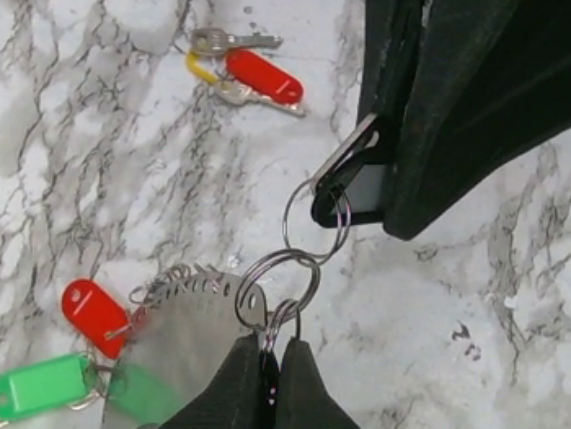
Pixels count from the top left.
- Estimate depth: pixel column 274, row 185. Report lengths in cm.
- 34.9 cm
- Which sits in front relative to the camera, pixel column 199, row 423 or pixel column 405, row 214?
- pixel column 199, row 423
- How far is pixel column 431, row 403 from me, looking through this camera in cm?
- 30.2 cm
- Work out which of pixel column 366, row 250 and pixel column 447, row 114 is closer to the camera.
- pixel column 447, row 114
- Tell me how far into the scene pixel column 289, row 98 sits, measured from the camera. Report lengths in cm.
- 36.9 cm
